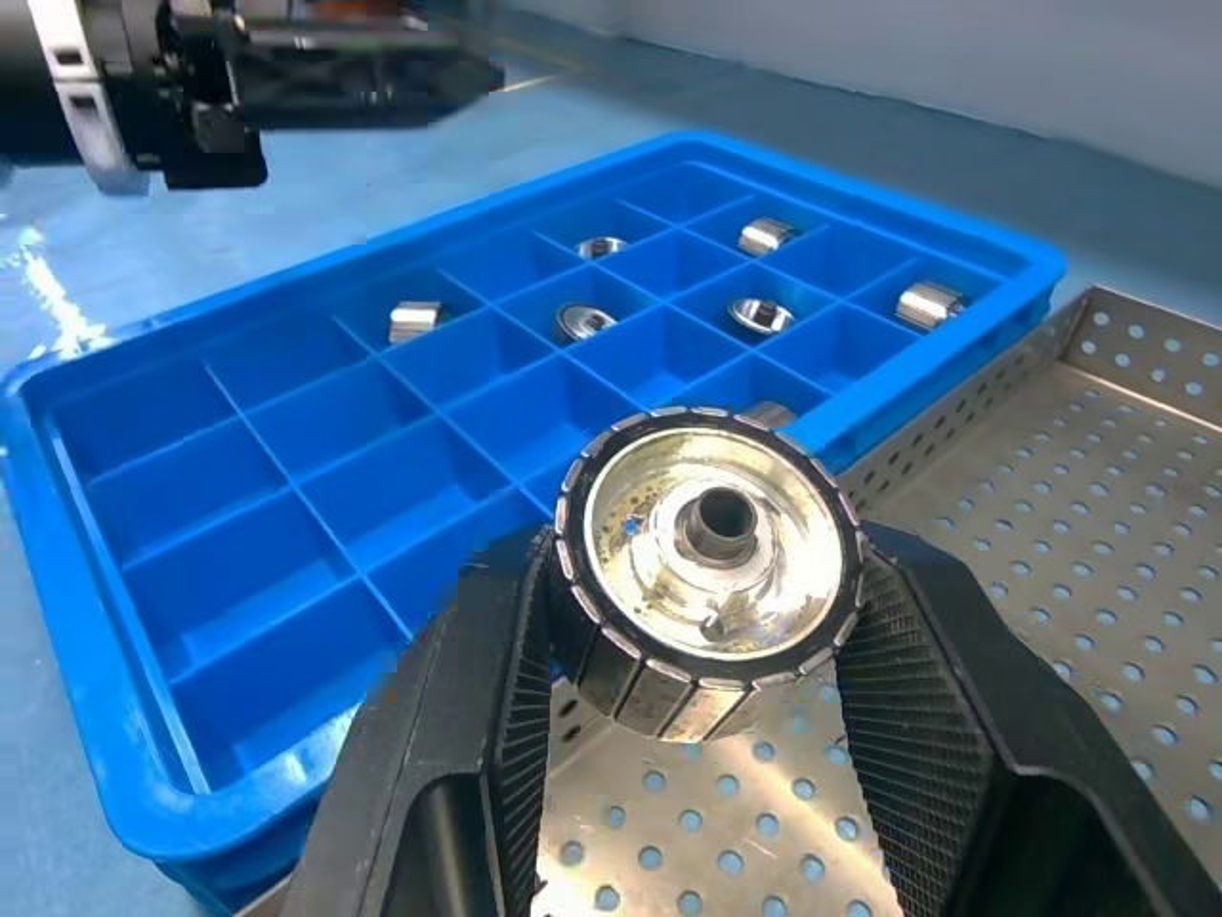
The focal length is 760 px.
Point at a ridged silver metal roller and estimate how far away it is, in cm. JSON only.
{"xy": [711, 545], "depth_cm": 8.3}
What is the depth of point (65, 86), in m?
0.20
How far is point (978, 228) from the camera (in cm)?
34.4
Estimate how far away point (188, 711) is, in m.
0.20
